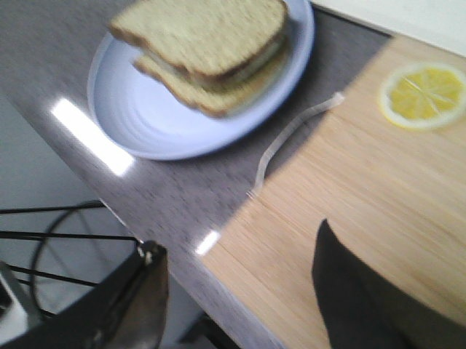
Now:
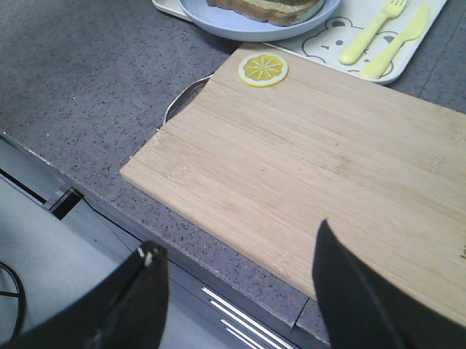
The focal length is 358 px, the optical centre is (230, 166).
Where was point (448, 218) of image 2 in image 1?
out of view
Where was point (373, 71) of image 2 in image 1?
out of view
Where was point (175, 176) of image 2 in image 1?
[271, 282]
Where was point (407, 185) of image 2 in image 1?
out of view
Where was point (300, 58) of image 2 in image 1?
out of view
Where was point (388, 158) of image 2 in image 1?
out of view
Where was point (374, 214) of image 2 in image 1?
out of view
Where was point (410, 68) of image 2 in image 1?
out of view
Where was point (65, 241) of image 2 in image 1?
hidden
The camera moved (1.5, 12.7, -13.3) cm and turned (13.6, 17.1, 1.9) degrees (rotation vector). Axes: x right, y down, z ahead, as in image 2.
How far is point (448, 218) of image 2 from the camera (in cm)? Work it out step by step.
Same point in image 1: out of view, so can't triangulate
Depth by eye ≈ 30.4 cm
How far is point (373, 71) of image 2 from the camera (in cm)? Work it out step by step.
Same point in image 1: out of view, so can't triangulate
Depth by eye ≈ 41.7 cm
